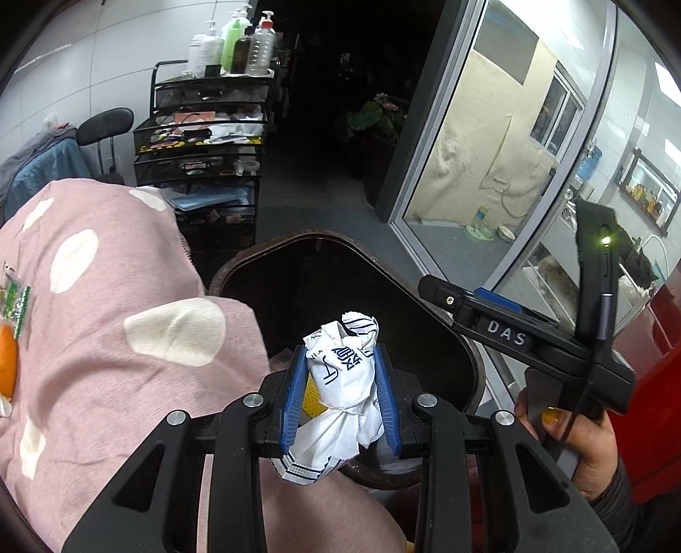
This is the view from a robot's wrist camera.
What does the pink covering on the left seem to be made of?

Soft fabric

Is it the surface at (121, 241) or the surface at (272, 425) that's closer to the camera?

surface at (272, 425)

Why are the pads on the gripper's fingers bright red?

They aren't red; the pads on the gripper's fingers are blue.

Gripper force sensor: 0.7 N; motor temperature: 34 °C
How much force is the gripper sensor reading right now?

The gripper force sensor is reading 0.7 N.

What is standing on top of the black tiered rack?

Several pump bottles

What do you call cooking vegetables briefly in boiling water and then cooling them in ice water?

Blanching

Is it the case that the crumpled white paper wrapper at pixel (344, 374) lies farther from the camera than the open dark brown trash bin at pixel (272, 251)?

no

